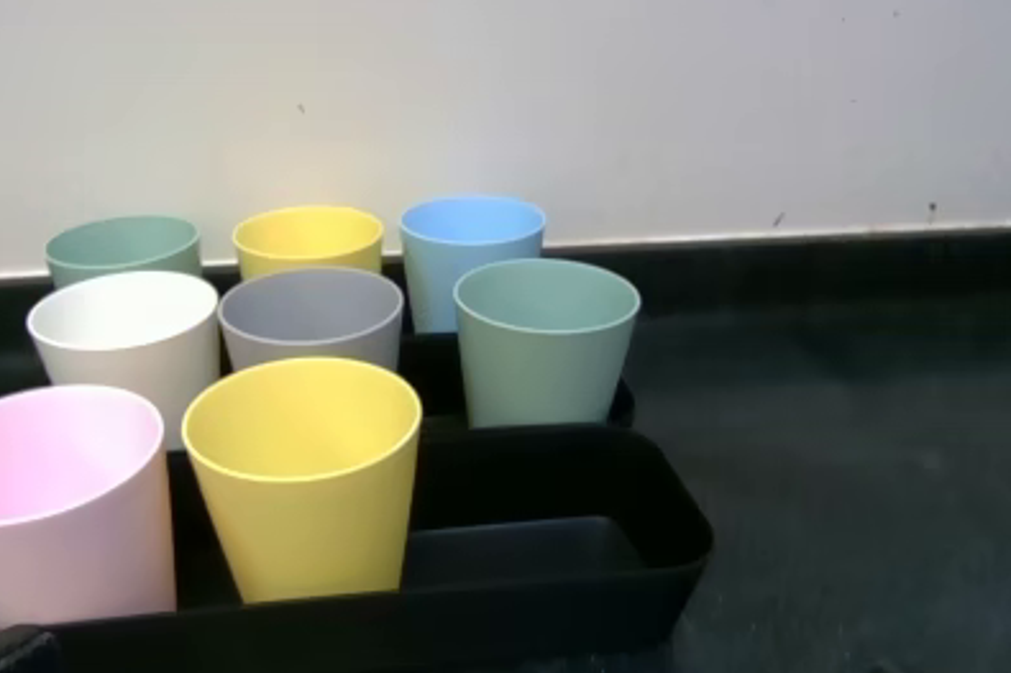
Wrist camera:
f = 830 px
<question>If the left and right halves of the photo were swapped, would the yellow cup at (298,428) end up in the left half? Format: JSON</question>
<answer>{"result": "no"}</answer>
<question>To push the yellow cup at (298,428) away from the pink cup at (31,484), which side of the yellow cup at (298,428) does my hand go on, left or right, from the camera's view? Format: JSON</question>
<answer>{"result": "left"}</answer>
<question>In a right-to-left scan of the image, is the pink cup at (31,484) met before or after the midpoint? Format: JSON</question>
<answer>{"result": "after"}</answer>
